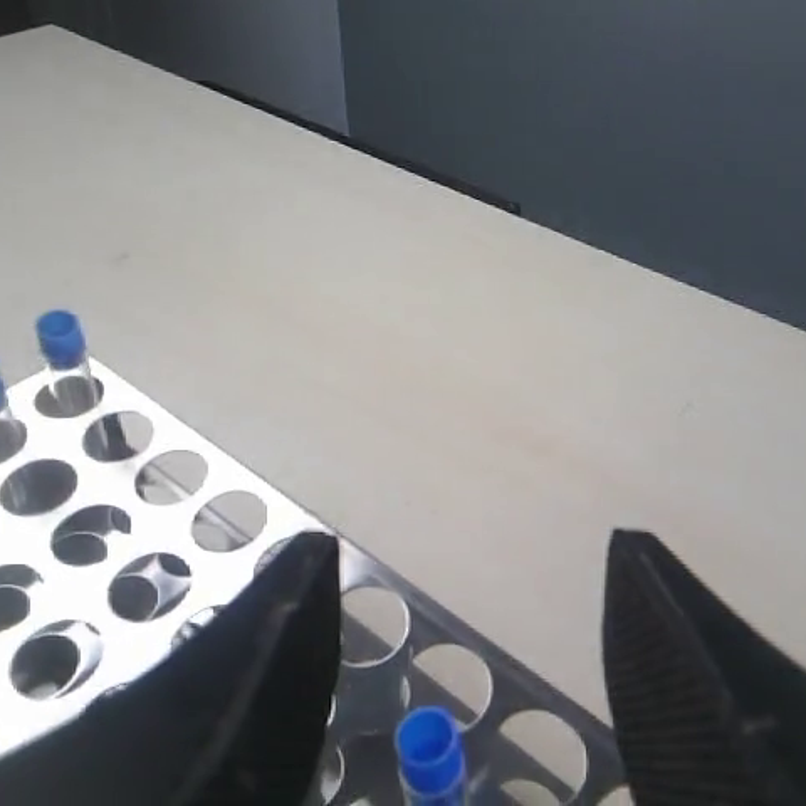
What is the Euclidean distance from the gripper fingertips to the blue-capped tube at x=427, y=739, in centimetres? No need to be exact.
approximately 6 cm
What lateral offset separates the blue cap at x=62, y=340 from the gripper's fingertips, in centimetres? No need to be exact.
left by 12 cm
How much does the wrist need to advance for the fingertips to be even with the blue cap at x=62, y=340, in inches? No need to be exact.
approximately 5 in
